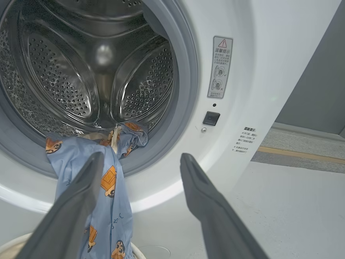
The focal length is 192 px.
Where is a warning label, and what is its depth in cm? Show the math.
Location: (221, 66)
Edges: (217, 98), (223, 37)
Span in the image = sqrt((223 - 217)**2 + (98 - 37)**2) = 61 px
Physical span ~ 8.5 cm
Depth = focal length * physical span / span in the image = 192 * 8.5 / 61 = 26.8 cm
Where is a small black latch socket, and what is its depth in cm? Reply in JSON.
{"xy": [211, 117], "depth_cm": 31.4}
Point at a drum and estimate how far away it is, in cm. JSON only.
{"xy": [93, 70], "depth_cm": 58.0}
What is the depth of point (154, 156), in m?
0.344
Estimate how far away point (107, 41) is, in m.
0.527
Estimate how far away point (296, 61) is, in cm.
25.8
